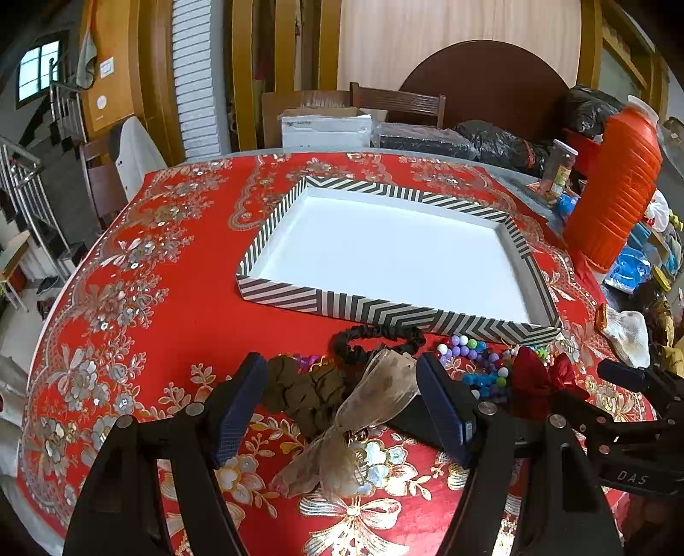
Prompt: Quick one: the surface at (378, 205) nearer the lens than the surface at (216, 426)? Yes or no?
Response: No.

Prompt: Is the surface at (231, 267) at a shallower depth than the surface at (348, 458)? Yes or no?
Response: No.

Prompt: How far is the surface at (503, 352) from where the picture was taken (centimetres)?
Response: 21.8

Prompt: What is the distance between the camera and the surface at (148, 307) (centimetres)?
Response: 23.6

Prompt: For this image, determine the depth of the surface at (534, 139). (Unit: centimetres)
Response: 96.4

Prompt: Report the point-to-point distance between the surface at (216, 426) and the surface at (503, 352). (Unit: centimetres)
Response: 24.9

